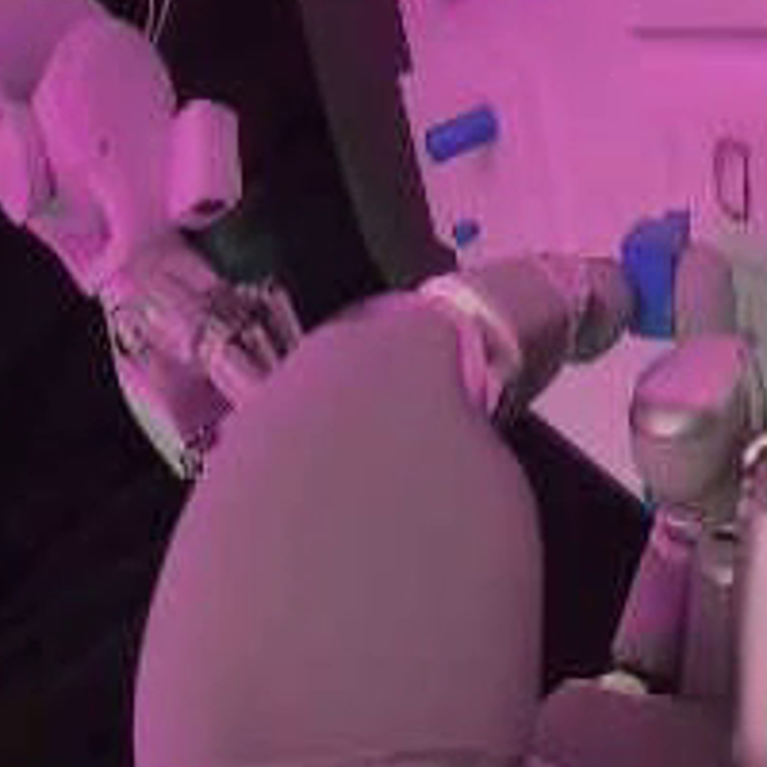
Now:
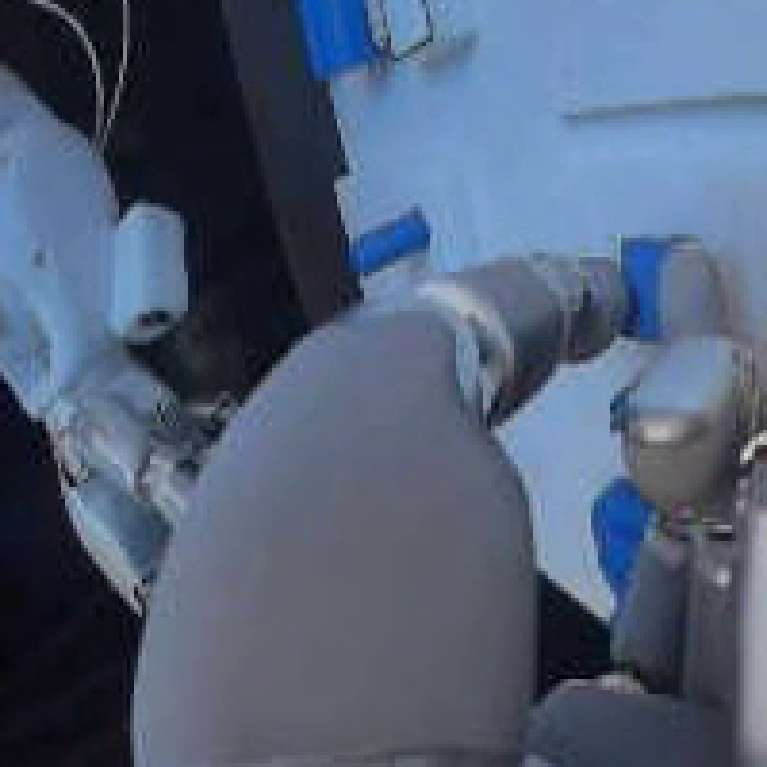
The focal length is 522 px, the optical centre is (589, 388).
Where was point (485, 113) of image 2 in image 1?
[558, 21]
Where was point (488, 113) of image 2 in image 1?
[561, 21]
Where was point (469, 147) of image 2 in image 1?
[541, 51]
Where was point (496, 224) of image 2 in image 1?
[563, 126]
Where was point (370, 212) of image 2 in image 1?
[437, 106]
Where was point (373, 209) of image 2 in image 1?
[441, 102]
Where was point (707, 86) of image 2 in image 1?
[762, 17]
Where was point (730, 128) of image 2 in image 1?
out of view
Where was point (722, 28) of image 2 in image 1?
out of view
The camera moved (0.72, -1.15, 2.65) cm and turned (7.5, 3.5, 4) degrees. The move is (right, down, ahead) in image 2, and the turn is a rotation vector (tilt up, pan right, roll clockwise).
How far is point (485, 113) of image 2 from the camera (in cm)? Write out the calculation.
In image 1: (558, 21)
Lens distortion: too large to triangulate
Estimated depth: about 20.5 cm
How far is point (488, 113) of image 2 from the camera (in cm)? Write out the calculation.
In image 1: (561, 21)
Lens distortion: too large to triangulate
Estimated depth: about 20.3 cm
